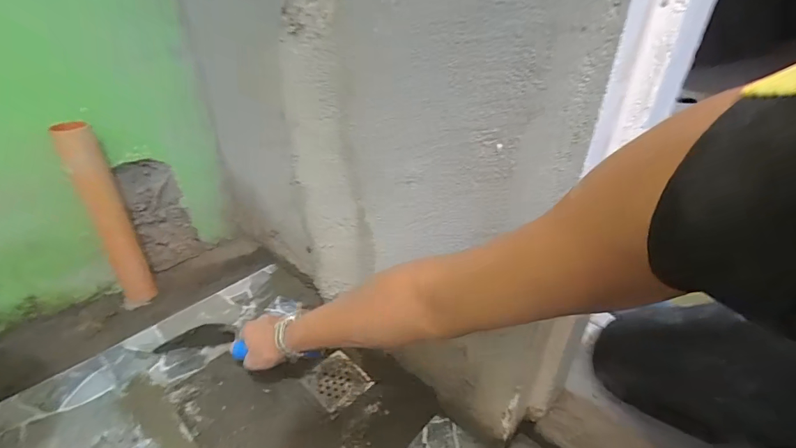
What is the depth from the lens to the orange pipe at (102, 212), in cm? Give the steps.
Opposite edges: (67, 121), (146, 303)
Real span across the line of sight ≈ 35.8 cm
Span in pixels = sqrt((146 - 67)^2 + (303 - 121)^2) = 198 px
Focal length ≈ 390 px
Depth = focal length * real span / span in pixels = 390 * 35.8 / 198 = 70.5 cm
